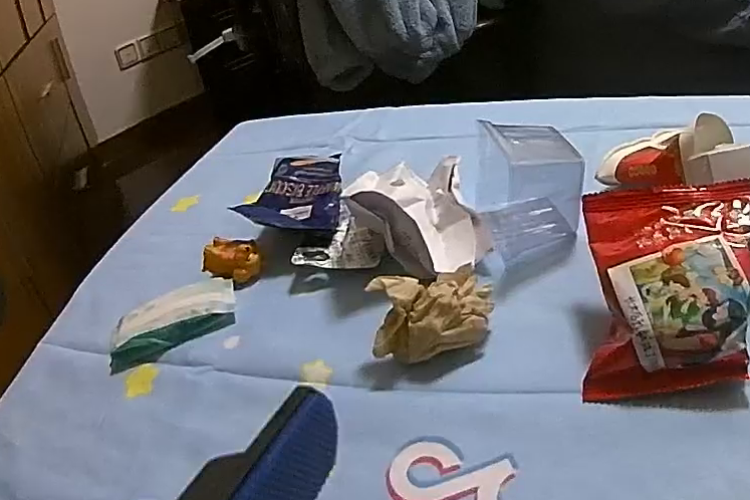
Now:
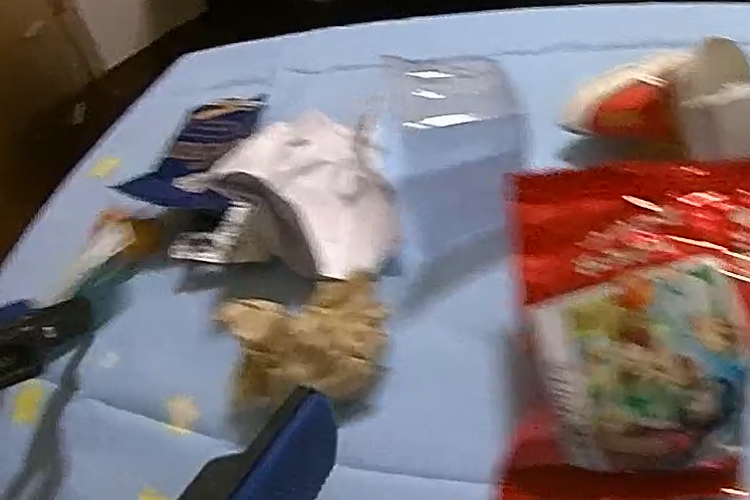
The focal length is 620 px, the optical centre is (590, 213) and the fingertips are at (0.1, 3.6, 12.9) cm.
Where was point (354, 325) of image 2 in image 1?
[471, 296]
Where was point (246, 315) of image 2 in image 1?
[395, 284]
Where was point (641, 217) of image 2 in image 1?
[672, 216]
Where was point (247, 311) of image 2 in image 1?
[395, 282]
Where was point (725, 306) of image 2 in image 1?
[731, 260]
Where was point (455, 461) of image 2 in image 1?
[548, 380]
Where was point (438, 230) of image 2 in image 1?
[516, 244]
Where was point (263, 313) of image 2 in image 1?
[408, 283]
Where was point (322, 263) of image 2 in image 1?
[432, 263]
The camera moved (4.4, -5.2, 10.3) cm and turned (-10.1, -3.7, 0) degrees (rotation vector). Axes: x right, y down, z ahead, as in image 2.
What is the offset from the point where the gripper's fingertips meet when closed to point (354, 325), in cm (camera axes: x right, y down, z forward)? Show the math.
In image 1: (471, 296)
Lens distortion: too large to triangulate
Depth ≈ 20.4 cm
Right of the camera ≈ -8.3 cm
Down from the camera ≈ 4.0 cm
From the fingertips = (right, down, depth) - fingertips = (-8.3, 4.0, 20.4) - (0.1, 3.6, 12.9) = (-8.4, 0.4, 7.5) cm
Is that point where the fingertips would close? no
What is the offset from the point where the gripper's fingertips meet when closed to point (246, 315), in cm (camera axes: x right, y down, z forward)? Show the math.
In image 1: (395, 284)
Lens distortion: too large to triangulate
Depth ≈ 18.8 cm
Right of the camera ≈ -11.9 cm
Down from the camera ≈ 3.5 cm
From the fingertips = (right, down, depth) - fingertips = (-11.9, 3.5, 18.8) - (0.1, 3.6, 12.9) = (-12.0, -0.1, 5.9) cm
Is that point where the fingertips would close? no
